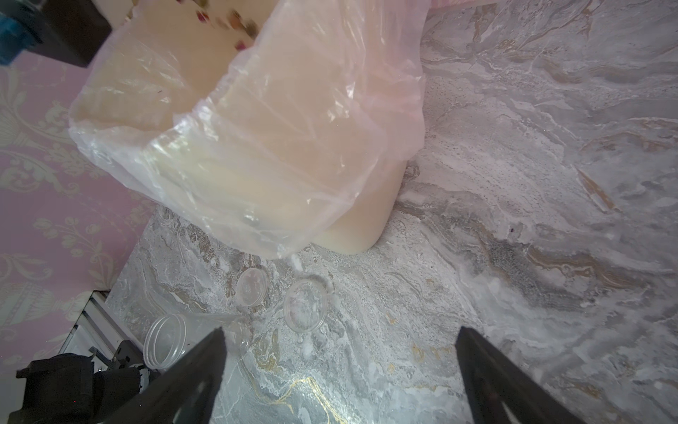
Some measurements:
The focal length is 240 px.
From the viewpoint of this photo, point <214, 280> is 42.4cm away.
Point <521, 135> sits 30.1cm from the camera.
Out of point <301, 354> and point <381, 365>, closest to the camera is point <381, 365>.
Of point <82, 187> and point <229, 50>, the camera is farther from point <82, 187>.
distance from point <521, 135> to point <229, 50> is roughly 36.7cm
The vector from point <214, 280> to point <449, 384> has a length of 38.4cm.
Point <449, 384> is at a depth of 24.3cm.
